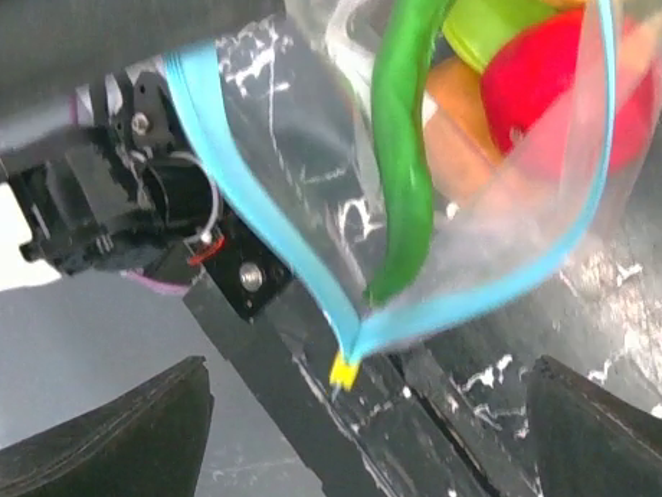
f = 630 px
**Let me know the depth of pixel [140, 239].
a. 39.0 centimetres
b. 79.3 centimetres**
a. 39.0 centimetres

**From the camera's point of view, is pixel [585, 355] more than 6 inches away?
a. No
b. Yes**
b. Yes

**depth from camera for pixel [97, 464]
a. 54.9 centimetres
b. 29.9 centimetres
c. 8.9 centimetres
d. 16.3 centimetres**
c. 8.9 centimetres

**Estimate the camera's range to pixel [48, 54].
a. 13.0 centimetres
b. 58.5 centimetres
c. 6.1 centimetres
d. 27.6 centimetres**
a. 13.0 centimetres

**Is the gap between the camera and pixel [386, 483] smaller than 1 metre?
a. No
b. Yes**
b. Yes

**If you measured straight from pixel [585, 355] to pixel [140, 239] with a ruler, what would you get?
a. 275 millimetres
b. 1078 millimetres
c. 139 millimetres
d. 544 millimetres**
a. 275 millimetres

